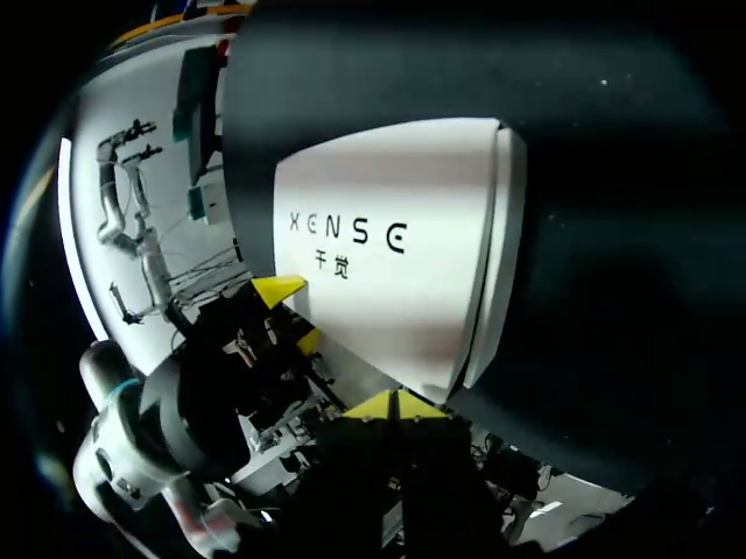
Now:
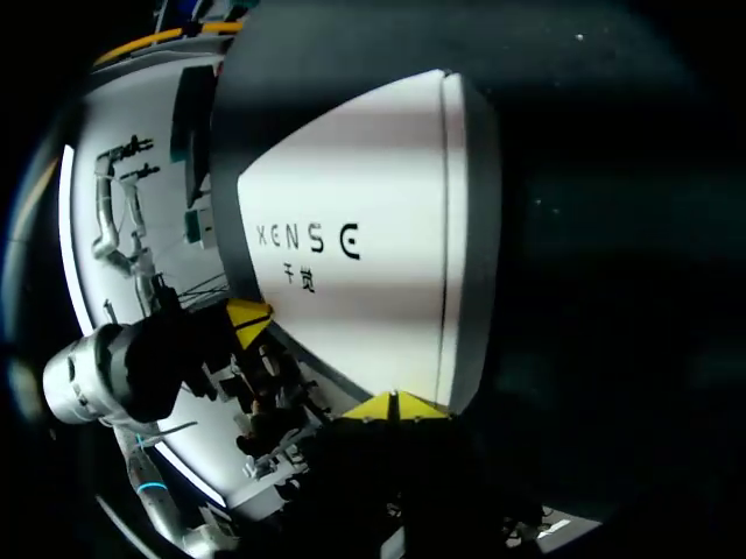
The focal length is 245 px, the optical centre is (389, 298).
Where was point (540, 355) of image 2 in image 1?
[543, 331]
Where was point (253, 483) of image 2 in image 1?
[257, 457]
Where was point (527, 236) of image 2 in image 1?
[540, 243]
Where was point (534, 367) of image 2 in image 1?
[539, 340]
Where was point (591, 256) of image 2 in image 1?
[586, 262]
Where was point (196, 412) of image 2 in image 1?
hidden
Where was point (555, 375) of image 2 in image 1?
[554, 347]
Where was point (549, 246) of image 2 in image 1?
[555, 251]
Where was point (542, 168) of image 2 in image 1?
[556, 193]
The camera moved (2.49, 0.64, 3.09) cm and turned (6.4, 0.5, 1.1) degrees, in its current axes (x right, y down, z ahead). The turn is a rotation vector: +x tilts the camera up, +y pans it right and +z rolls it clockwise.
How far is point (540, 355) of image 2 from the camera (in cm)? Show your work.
Same point in image 1: (543, 331)
Lens distortion: too large to triangulate
Depth by eye: about 10.0 cm
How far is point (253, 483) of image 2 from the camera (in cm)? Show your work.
Same point in image 1: (257, 457)
Lens distortion: too large to triangulate
Depth by eye: about 301.1 cm
